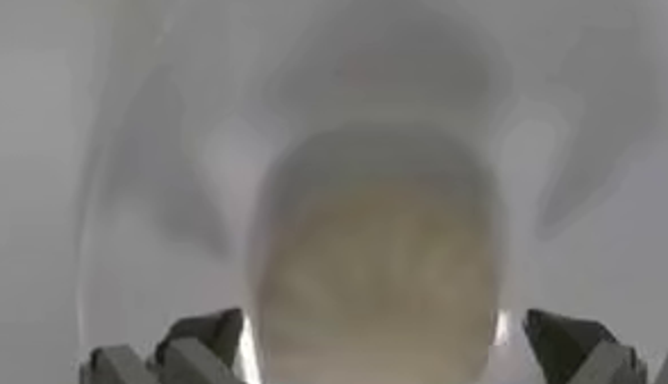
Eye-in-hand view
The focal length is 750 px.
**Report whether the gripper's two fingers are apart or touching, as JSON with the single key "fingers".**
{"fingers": "apart"}

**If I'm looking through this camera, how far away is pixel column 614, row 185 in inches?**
It's roughly 10.3 inches from the lens.

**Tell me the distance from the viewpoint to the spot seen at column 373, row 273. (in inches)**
Close to 10.8 inches.

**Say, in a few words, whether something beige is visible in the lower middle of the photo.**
Yes, something beige is there.

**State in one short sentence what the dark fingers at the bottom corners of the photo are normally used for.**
They are used for gripping and picking things up.

